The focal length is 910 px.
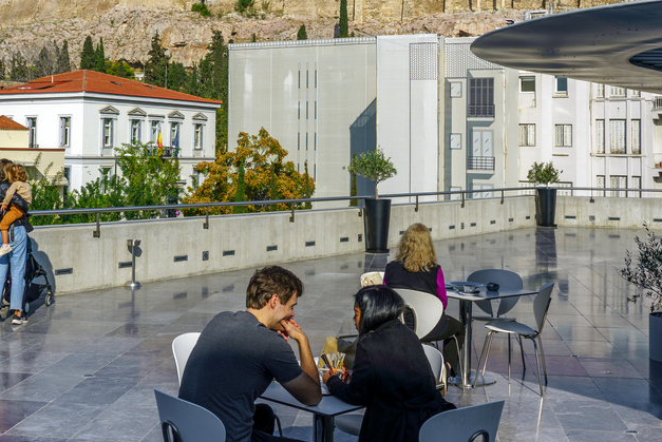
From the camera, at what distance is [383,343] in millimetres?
3906

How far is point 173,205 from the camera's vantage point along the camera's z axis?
11.8 m

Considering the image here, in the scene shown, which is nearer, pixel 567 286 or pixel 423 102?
pixel 567 286

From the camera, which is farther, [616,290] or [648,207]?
[648,207]

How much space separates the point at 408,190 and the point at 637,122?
14.6 m

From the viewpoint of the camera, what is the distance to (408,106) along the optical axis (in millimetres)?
56557

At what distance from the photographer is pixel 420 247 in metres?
6.66

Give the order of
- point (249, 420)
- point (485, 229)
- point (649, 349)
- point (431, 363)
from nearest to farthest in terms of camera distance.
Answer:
1. point (249, 420)
2. point (431, 363)
3. point (649, 349)
4. point (485, 229)

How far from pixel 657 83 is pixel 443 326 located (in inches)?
170

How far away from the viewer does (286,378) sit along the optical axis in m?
3.83

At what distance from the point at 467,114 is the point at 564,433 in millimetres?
54371

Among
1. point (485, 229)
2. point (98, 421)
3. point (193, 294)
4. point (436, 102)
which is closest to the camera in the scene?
point (98, 421)

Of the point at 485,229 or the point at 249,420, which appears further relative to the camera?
the point at 485,229

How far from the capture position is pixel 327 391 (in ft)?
14.2

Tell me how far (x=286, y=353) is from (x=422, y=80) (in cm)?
5332

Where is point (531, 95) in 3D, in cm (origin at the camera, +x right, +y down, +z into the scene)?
(1340, -842, 6199)

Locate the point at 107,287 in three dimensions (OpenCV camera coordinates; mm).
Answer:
(-2916, 867, 11647)

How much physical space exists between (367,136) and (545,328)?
54.0m

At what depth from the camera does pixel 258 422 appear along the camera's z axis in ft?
14.2

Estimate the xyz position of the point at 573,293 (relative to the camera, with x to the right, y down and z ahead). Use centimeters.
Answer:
(320, 97, 1221)

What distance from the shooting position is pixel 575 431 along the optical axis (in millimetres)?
5858

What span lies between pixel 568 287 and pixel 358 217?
512 centimetres

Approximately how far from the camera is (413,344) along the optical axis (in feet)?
12.8
